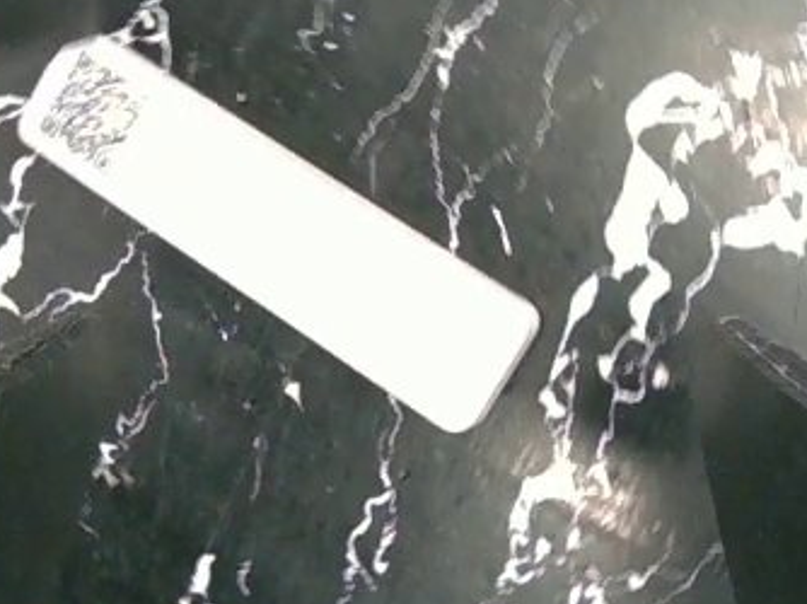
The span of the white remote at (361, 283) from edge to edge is four centimetres.
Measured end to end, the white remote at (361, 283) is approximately fifteen centimetres.
